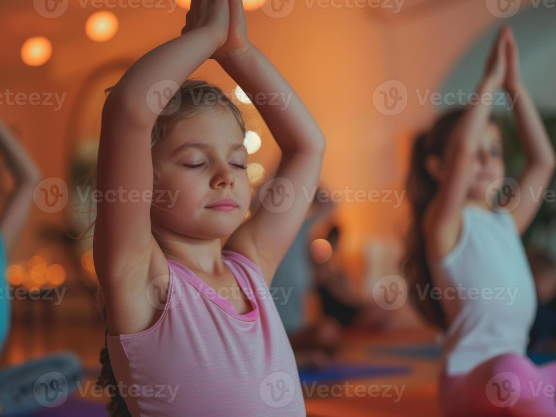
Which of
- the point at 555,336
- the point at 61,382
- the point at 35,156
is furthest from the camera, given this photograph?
the point at 35,156

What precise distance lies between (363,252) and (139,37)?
1.62 meters

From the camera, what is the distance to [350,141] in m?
3.58

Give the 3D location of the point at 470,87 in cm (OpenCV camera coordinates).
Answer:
(98, -62, 343)

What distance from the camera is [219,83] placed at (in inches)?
37.3

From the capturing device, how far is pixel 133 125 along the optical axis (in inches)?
24.1

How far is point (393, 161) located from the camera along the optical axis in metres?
3.57

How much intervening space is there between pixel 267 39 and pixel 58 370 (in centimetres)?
218

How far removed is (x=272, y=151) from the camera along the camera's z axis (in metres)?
3.35

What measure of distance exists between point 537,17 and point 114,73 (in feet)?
7.23

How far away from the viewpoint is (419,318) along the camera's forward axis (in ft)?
11.0

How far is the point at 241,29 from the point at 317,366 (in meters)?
2.02

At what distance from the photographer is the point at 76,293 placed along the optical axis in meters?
3.41

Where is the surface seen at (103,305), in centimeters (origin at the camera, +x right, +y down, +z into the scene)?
(-22, 12, 82)

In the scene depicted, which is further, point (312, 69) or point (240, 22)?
point (312, 69)

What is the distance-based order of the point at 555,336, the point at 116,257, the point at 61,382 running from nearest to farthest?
the point at 116,257 < the point at 61,382 < the point at 555,336

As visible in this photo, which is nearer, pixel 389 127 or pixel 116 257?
pixel 116 257

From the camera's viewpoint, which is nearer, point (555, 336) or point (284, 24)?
point (555, 336)

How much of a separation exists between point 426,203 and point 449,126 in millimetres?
225

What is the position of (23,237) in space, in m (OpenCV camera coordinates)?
(-1.34, 0.15, 3.43)

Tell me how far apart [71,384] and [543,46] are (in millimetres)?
2786

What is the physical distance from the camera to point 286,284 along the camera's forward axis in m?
2.59

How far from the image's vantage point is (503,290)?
5.07 ft
